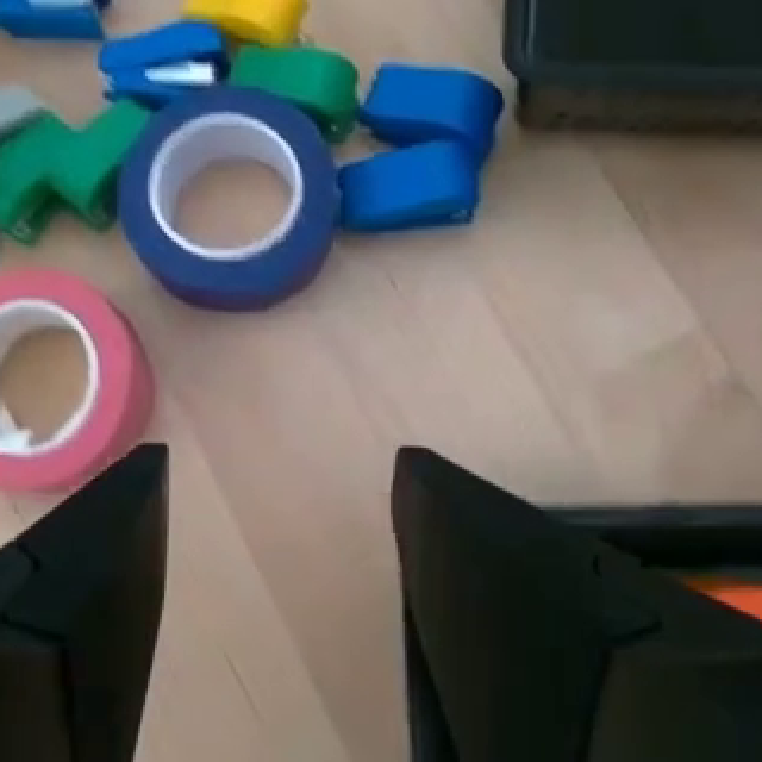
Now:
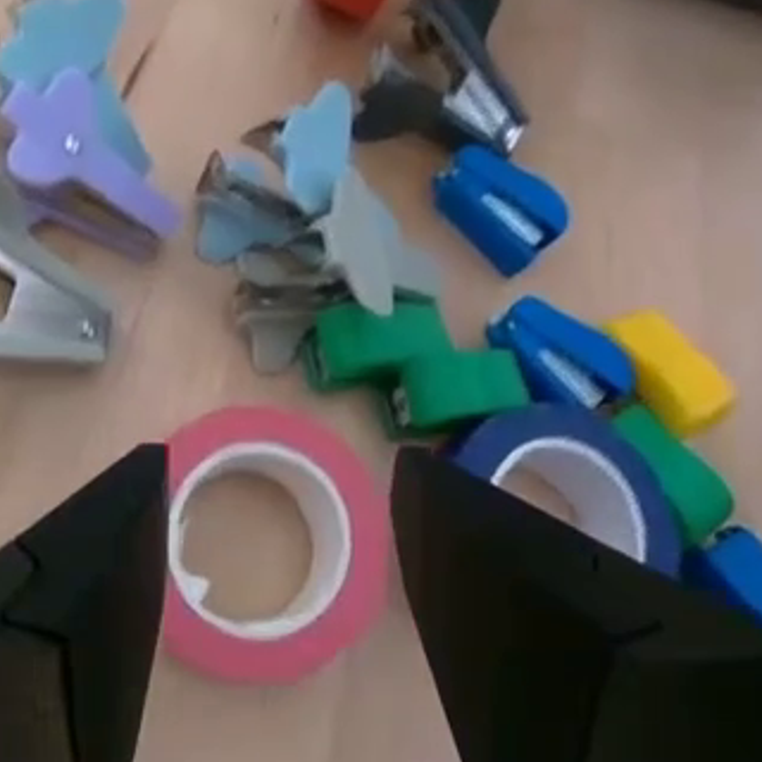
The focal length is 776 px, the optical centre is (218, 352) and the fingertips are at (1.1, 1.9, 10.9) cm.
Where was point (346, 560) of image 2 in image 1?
[89, 341]
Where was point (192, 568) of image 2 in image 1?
[30, 427]
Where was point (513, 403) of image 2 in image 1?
[136, 134]
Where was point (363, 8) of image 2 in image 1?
out of view
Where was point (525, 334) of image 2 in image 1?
[122, 75]
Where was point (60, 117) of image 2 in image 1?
out of view
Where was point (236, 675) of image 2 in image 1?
[63, 472]
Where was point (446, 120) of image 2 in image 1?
out of view
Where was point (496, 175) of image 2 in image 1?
out of view
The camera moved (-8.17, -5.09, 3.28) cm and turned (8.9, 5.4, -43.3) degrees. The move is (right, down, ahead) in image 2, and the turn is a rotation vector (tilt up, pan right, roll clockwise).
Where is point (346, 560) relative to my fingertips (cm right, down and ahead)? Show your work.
Same point in image 1: (89, 341)
Lens distortion: small
Corrected for the turn = (89, 341) rotated by (-8.9, -5.4, 43.3) degrees = (19, 337)
Parallax in x = 19 − 346 = -327 px
Pixels from centre = 19 − 218 = -199 px
Depth = (focal length × move right − pixels from centre × move ahead) ÷ parallax = (776 × (-8.17) − (-199) × 3.28) ÷ (-327) = (-6339.92 − (-652.72)) ÷ (-327) = -5687.2 ÷ (-327) = 17.4 cm
Right of the camera = (x − centre x) × depth ÷ focal length = (346 − 218) × 17.4 ÷ 776 = 2.9 cm
Down from the camera = (y − centre y) × depth ÷ focal length = (560 − 352) × 17.4 ÷ 776 = 4.7 cm
Offset = (right, down, depth) − fingertips = (2.9, 4.7, 17.4) − (1.1, 1.9, 10.9) = (1.8, 2.8, 6.5) cm
Between the fingers? no
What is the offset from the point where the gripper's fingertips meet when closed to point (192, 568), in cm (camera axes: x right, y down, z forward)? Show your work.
Same point in image 1: (30, 427)
Lens distortion: small
Corrected for the turn = (30, 427) rotated by (-8.9, -5.4, 43.3) degrees = (-90, 359)
Parallax in x = -90 − 192 = -282 px
Pixels from centre = -90 − 218 = -308 px
Depth = (focal length × move right − pixels from centre × move ahead) ÷ parallax = (776 × (-8.17) − (-308) × 3.28) ÷ (-282) = (-6339.92 − (-1010.24)) ÷ (-282) = -5329.68 ÷ (-282) = 18.9 cm
Right of the camera = (x − centre x) × depth ÷ focal length = (192 − 218) × 18.9 ÷ 776 = -0.6 cm
Down from the camera = (y − centre y) × depth ÷ focal length = (568 − 352) × 18.9 ÷ 776 = 5.3 cm
Offset = (right, down, depth) − fingertips = (-0.6, 5.3, 18.9) − (1.1, 1.9, 10.9) = (-1.7, 3.4, 8.0) cm
Between the fingers? no
